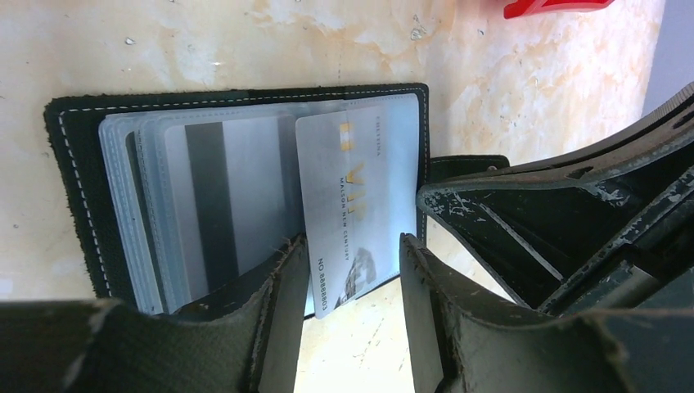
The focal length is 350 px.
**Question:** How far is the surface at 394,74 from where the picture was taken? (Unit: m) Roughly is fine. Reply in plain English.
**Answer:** In camera coordinates, the surface at 394,74 has a depth of 0.17 m.

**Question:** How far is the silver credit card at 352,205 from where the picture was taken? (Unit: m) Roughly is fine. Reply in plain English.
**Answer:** In camera coordinates, the silver credit card at 352,205 has a depth of 0.16 m.

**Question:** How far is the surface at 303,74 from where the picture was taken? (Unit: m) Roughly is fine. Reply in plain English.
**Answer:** In camera coordinates, the surface at 303,74 has a depth of 0.14 m.

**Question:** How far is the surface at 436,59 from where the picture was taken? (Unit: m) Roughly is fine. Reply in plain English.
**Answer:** In camera coordinates, the surface at 436,59 has a depth of 0.19 m.

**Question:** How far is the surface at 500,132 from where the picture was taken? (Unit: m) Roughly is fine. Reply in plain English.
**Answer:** In camera coordinates, the surface at 500,132 has a depth of 0.25 m.

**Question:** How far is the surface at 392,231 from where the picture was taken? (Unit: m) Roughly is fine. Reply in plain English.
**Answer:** In camera coordinates, the surface at 392,231 has a depth of 0.18 m.

